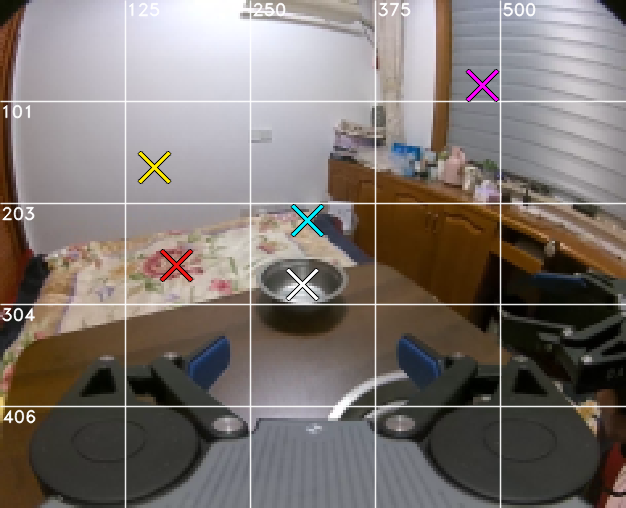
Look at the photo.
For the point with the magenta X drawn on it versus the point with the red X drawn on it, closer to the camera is the point with the red X drawn on it.
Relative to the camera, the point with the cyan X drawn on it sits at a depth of 4.7 feet.
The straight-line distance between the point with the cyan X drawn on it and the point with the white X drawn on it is 3.3 feet.
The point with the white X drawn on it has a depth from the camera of 1.5 feet.
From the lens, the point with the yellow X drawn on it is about 5.4 feet away.
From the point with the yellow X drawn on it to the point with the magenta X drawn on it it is 7.1 feet.
